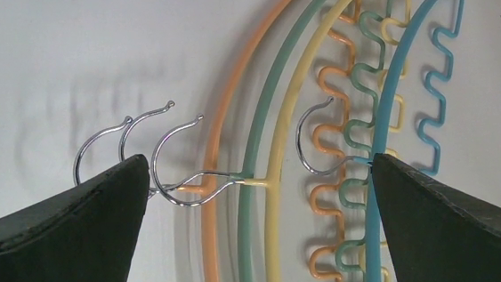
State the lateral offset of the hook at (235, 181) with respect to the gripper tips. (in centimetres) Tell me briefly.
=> 1.7 centimeters to the left, more or less.
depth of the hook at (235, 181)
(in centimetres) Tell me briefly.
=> Around 25.1 centimeters.
